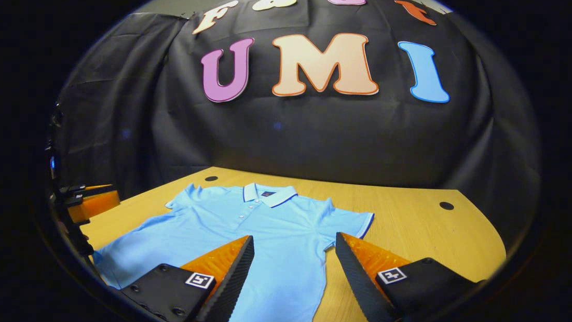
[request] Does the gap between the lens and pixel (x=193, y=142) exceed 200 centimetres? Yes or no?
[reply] No.
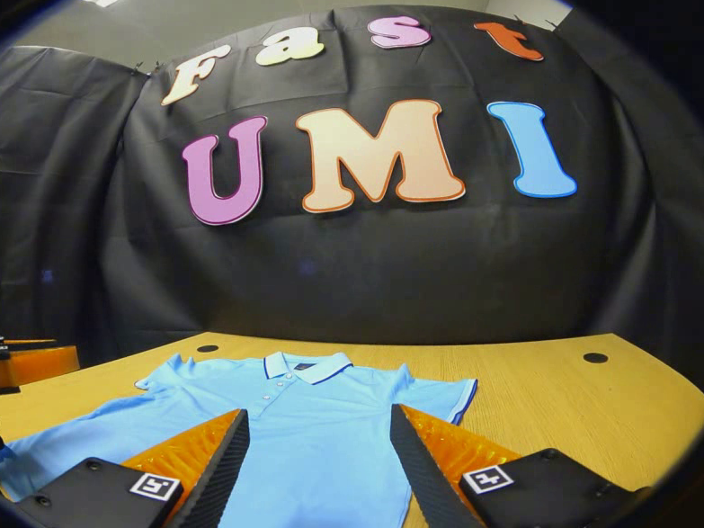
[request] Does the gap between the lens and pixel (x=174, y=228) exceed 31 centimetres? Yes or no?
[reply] Yes.
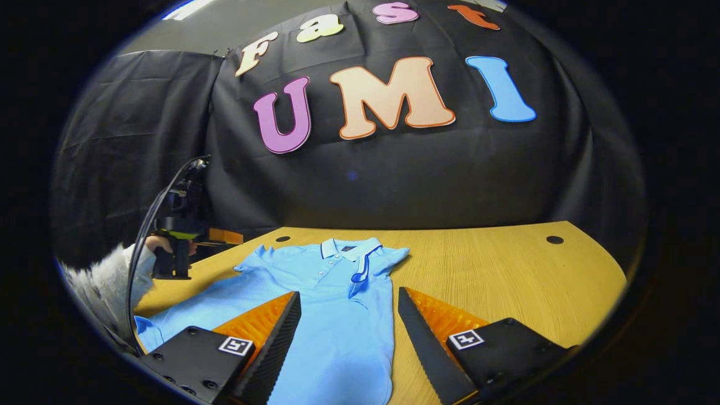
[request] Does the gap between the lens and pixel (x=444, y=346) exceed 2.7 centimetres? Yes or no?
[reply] Yes.
